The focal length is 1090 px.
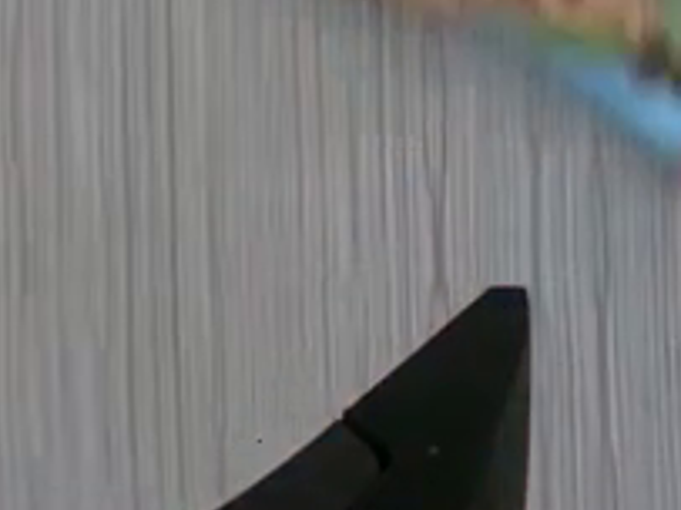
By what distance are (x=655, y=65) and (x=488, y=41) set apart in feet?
0.12

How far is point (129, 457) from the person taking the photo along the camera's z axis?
217mm

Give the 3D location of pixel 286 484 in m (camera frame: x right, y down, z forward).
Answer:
(-0.003, 0.014, 0.068)

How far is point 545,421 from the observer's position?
0.22 meters

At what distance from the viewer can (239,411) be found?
218 millimetres

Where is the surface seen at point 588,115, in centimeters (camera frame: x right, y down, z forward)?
(5.1, -2.9, 21.8)

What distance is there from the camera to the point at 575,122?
8.60 inches

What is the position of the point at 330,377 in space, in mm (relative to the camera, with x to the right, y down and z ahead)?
(-1, 24, 219)

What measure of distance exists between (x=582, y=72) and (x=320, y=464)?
0.15 m

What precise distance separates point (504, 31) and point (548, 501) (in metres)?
0.10

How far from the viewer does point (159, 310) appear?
216 mm

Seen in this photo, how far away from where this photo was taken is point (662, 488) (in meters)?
0.22

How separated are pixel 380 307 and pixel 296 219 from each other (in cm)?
2.4

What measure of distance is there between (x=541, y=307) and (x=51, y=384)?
0.10m

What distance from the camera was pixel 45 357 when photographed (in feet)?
0.71

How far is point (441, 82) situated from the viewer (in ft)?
0.71

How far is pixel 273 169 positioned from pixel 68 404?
0.191 feet

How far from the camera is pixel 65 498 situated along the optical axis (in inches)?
8.54
